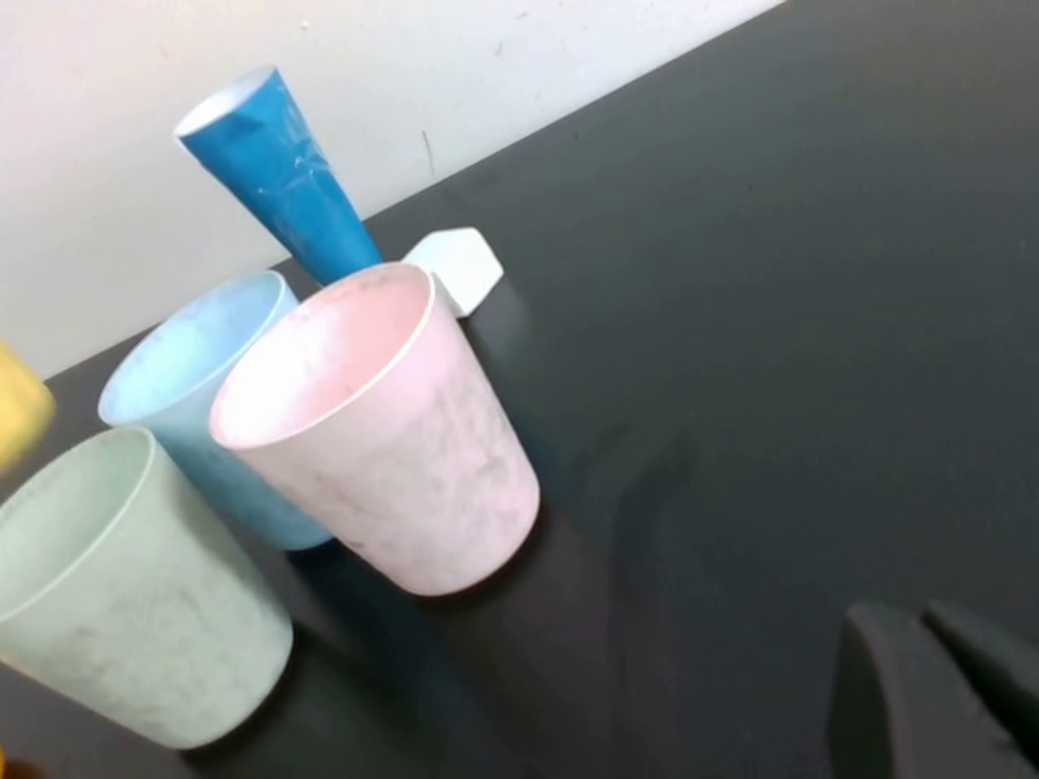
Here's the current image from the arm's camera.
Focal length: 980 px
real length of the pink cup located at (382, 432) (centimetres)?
8.9 centimetres
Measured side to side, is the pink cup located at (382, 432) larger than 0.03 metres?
yep
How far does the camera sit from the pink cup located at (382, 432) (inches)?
8.8 inches
